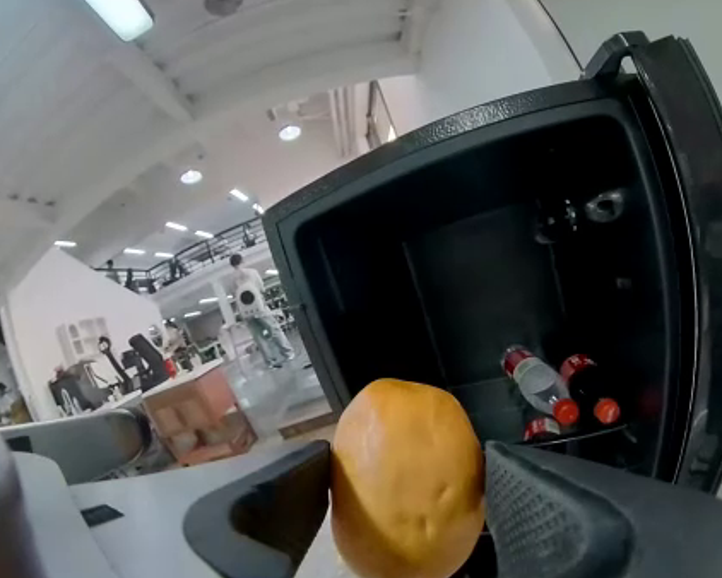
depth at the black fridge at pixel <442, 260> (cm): 51.0
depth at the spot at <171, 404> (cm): 180.9
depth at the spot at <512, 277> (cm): 45.4
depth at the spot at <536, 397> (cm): 31.7
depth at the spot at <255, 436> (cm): 227.8
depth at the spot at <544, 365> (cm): 35.1
